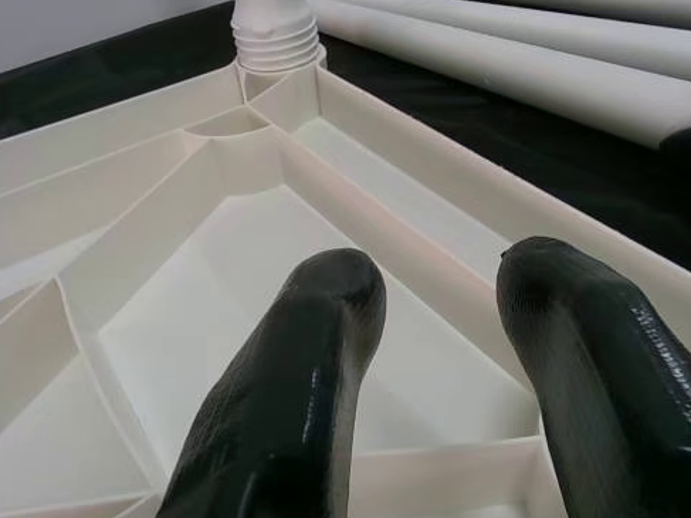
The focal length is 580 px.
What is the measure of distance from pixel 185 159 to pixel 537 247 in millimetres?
205

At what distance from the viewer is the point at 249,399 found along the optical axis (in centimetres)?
6.4

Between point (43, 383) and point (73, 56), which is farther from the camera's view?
point (73, 56)

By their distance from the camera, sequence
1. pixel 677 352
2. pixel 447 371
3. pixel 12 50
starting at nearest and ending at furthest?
pixel 677 352 < pixel 447 371 < pixel 12 50

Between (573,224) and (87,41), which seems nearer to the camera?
(573,224)

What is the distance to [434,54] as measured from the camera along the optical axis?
0.338m

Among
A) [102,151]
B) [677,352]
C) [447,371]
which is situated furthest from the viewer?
[102,151]

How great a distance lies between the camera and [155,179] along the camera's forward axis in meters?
0.276

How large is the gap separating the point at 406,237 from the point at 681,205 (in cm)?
12.5

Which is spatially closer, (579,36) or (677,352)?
(677,352)

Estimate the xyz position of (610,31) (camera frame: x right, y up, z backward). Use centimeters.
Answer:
(14.1, 12.1, -29.2)

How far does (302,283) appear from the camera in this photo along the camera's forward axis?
0.274 feet

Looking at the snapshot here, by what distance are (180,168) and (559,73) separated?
0.188 meters

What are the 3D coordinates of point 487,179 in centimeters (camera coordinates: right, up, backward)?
(5.8, 3.2, -23.1)

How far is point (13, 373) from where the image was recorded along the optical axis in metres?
0.195

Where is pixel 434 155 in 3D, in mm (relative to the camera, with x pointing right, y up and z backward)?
(40, 47, -257)

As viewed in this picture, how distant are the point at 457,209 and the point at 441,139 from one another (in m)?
0.032

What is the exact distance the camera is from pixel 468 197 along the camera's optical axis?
0.246m

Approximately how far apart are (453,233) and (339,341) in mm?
178

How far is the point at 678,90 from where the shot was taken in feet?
0.794

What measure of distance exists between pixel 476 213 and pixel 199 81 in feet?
0.550

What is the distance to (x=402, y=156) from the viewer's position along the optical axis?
0.918 ft

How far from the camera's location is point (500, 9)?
339 mm
